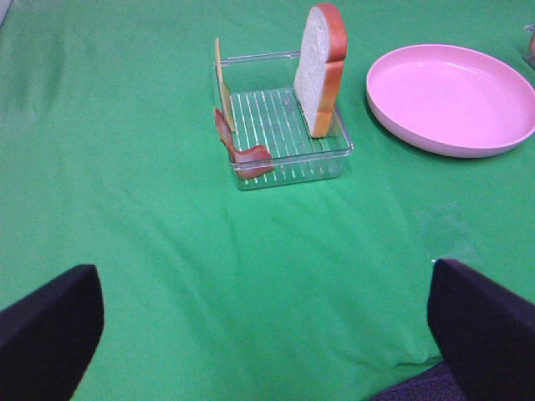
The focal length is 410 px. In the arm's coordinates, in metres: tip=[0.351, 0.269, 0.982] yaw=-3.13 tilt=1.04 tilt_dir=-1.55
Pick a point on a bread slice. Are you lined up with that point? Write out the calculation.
Bread slice: pixel (323, 45)
Going straight down, the gripper lands: below the picture
Error right in the picture ≈ 0.064 m
Error up in the picture ≈ 0.340 m
Picture right, in the arm's axes = (cos(yaw), sin(yaw)) = (cos(-3.13), sin(-3.13)) = (-1.000, -0.012)
Picture up, in the arm's axes = (-sin(yaw), cos(yaw)) = (0.012, -1.000)
Move = error right · picture right + error up · picture up = 0.064 · (-1.000, -0.012) + 0.340 · (0.012, -1.000) = (-0.060, -0.341) m
Target = tip + move = (0.351, 0.269) + (-0.060, -0.341) = (0.291, -0.072) m
Length of the move = √((-0.060)² + (-0.341)²) = 0.346 m
Lined up (within 0.02 m)? 0.346 ≥ 0.02, so no
